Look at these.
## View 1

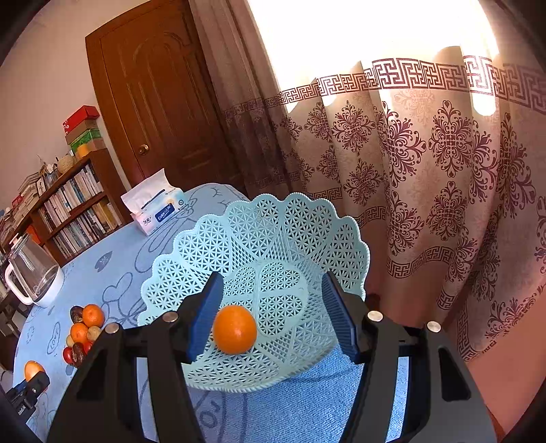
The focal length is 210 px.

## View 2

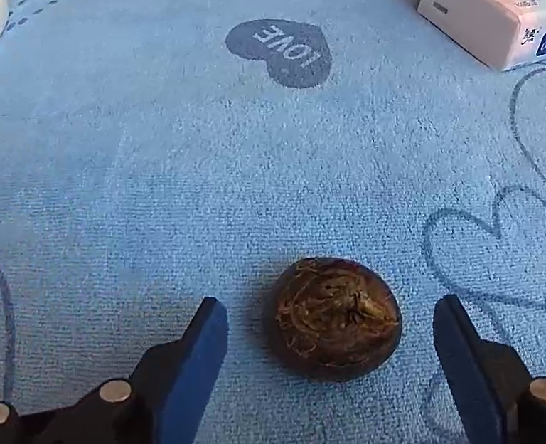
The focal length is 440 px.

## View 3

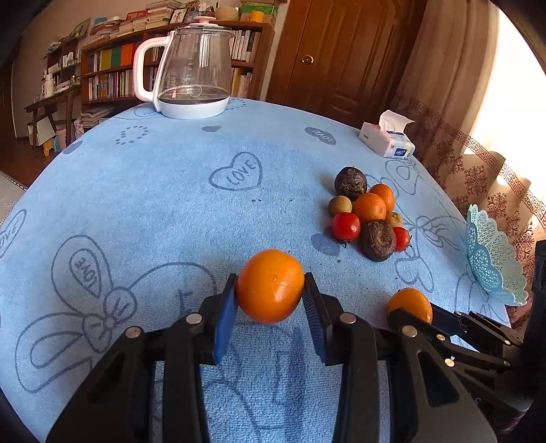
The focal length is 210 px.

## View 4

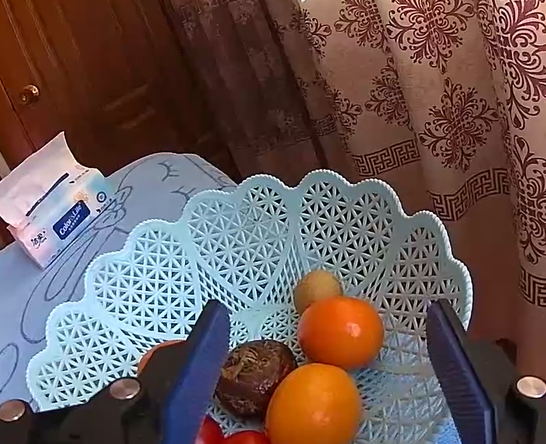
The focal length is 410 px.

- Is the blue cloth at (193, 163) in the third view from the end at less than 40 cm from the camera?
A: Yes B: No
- A
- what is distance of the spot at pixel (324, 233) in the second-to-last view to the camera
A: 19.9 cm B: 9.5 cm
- A
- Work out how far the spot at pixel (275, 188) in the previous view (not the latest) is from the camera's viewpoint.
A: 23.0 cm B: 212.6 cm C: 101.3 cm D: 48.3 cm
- A
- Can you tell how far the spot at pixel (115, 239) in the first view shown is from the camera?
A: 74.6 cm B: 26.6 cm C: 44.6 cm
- C
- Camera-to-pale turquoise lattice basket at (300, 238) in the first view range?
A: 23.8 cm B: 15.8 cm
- A
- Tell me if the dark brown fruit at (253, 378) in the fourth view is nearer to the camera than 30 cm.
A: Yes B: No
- A
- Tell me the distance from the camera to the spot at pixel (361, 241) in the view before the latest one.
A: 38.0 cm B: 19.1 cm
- B
